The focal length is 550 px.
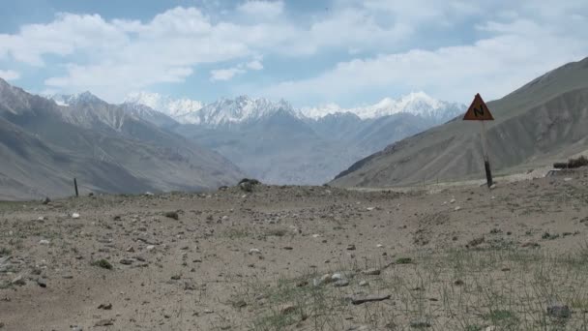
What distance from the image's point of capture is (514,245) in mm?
13359

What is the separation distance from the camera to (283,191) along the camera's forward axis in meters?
29.0

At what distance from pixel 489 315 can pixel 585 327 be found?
4.06 feet

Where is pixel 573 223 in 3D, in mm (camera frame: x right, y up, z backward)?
(7712, -1585, -15102)

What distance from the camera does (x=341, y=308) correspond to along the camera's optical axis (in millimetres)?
8375

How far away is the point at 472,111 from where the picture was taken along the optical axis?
947 inches

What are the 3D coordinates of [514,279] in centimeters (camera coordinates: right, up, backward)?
(360, -186, -897)

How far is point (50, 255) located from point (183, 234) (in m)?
5.10

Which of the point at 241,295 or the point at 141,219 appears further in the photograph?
the point at 141,219

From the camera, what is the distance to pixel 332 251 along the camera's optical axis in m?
16.4

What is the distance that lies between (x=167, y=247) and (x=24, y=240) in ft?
12.5

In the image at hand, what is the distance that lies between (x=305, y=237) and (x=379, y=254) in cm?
400

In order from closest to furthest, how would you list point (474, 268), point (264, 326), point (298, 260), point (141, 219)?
point (264, 326)
point (474, 268)
point (298, 260)
point (141, 219)

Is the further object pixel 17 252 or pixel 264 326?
pixel 17 252

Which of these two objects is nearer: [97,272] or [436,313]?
[436,313]

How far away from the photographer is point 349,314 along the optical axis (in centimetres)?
806

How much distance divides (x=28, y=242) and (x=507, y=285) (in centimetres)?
1211

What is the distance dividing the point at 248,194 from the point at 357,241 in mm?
10962

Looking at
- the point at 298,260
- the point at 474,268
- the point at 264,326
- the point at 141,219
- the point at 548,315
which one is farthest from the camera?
the point at 141,219

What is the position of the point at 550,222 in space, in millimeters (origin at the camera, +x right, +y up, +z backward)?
(7326, -1614, -15641)

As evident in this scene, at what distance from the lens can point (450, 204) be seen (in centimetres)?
2152

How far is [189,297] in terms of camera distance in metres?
11.1

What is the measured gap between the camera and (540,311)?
7059 millimetres
